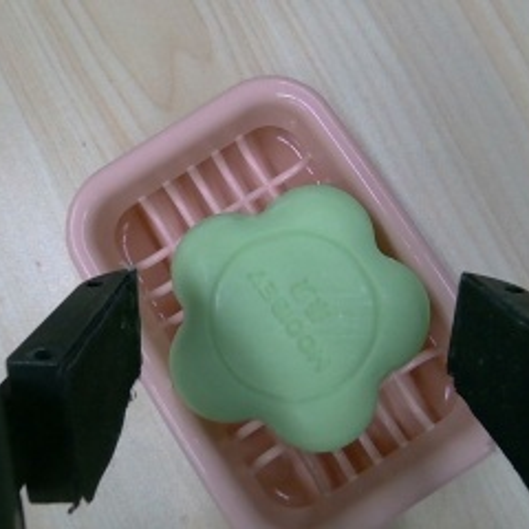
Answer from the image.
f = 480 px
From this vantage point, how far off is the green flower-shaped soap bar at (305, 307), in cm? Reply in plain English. The estimated depth of the green flower-shaped soap bar at (305, 307) from the camera is 11.3 centimeters.
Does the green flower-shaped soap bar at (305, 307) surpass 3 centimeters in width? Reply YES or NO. YES
